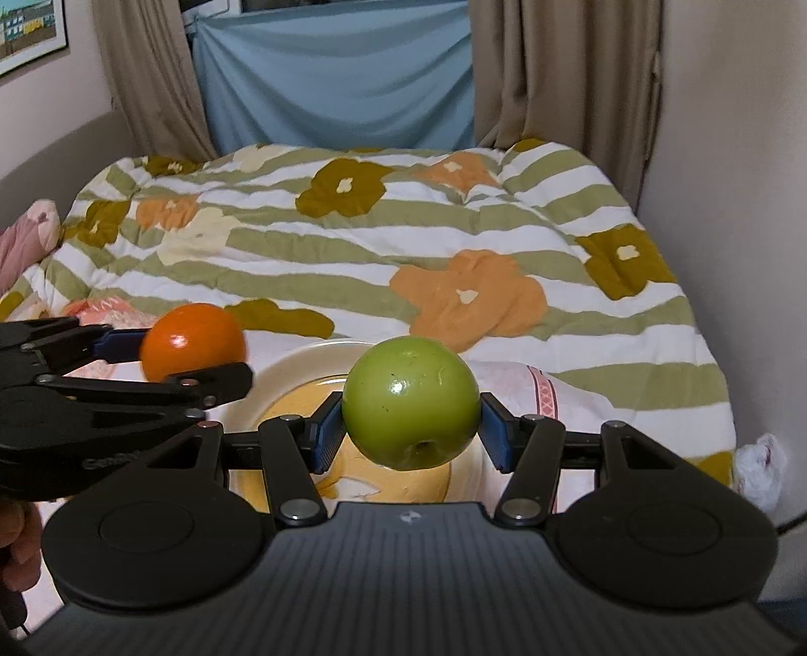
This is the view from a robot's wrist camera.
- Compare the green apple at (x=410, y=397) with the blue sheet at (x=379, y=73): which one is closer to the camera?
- The green apple
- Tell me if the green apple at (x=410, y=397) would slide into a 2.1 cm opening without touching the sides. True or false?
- False
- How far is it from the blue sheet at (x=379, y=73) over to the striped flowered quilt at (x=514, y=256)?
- 97.1 cm
